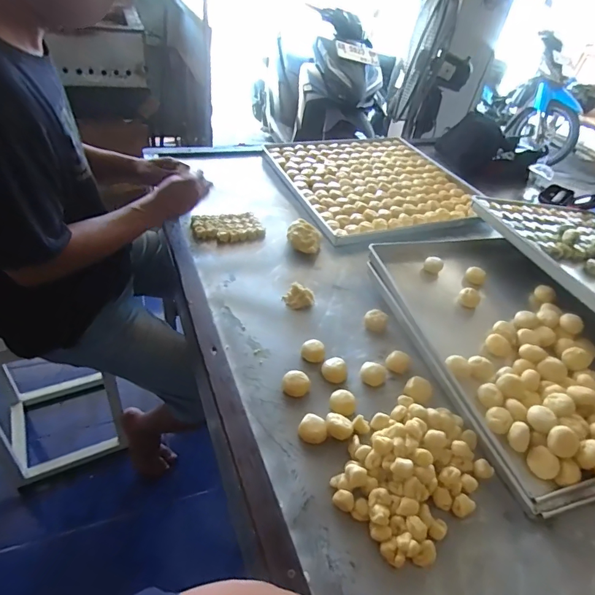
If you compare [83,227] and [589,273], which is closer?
[83,227]

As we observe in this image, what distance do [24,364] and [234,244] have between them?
0.824 metres

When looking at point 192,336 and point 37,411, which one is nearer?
point 192,336

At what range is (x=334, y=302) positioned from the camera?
2.640 feet

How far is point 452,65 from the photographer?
1.433 metres

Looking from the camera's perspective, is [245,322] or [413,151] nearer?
[245,322]

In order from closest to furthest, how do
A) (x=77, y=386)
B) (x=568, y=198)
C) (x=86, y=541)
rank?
(x=86, y=541) → (x=568, y=198) → (x=77, y=386)

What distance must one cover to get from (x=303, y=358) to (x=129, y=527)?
0.842m

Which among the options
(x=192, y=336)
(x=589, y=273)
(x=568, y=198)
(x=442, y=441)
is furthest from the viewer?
(x=568, y=198)

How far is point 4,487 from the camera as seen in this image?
1300 mm

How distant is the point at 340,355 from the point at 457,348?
201 mm

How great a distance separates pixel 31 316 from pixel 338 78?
1887 mm

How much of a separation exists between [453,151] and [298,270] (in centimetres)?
78.0

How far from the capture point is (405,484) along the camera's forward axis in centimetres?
51.8

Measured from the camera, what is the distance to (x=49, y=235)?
65.7 centimetres

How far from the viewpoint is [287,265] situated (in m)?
0.876

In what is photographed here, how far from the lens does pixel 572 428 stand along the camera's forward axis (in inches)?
22.85

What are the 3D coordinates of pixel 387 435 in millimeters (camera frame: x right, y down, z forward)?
(118, 181, 558)

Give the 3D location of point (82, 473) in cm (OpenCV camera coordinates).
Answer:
(-59.3, 48.7, 117.1)

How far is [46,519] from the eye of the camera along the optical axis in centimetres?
111.6

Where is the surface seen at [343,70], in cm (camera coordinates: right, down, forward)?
(23.0, -112.6, 210.3)

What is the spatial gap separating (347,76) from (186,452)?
1891mm

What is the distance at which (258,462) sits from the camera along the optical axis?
54.0cm
